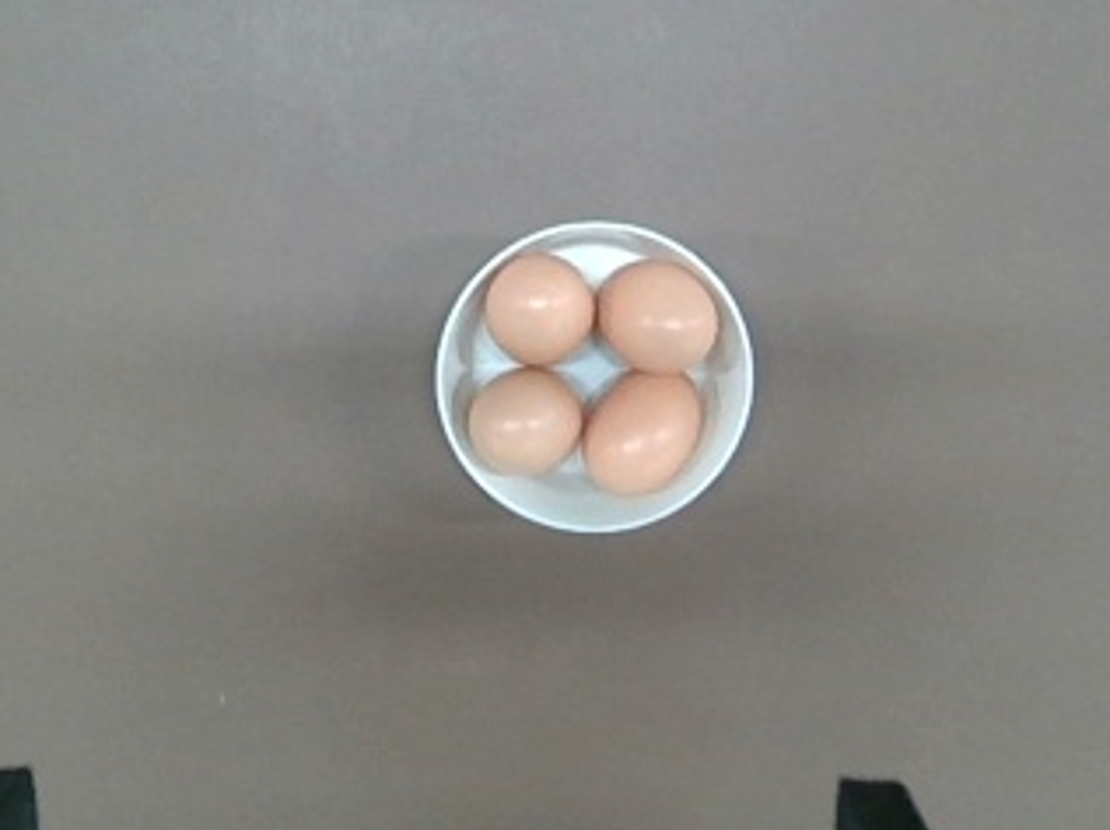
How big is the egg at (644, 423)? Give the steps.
True span ≈ 4.6 cm
Edges: (644, 372), (644, 492)
Apparent span = 492 - 372 = 120 px
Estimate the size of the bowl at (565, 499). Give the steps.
True span ≈ 12.2 cm
Edges: (435, 376), (751, 376)
Apparent span = 751 - 435 = 316 px
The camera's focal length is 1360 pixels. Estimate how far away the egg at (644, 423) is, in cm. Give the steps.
Distance = focal length * true span / apparent span = 1360 * 4.6 / 120 = 52.1 cm
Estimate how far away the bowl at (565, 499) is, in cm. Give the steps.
Distance = focal length * true span / apparent span = 1360 * 12.2 / 316 = 52.5 cm
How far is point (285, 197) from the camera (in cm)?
54.9
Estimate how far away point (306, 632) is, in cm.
57.7
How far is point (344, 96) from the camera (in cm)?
54.3
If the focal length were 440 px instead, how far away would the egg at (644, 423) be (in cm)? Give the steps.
Distance = focal length * true span / apparent span = 440 * 4.6 / 120 = 16.9 cm
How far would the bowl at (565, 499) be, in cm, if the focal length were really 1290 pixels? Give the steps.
Distance = focal length * true span / apparent span = 1290 * 12.2 / 316 = 49.8 cm
